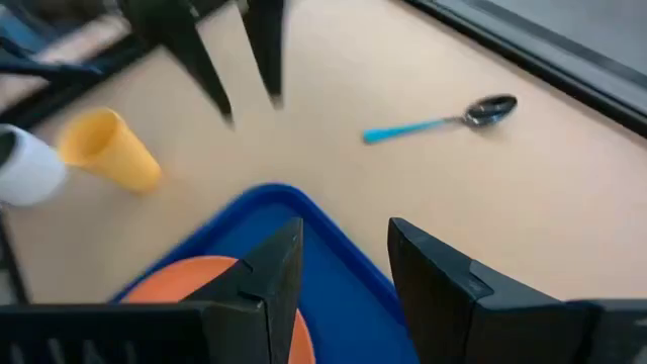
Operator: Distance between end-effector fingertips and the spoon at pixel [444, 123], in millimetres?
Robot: approx 401 millimetres
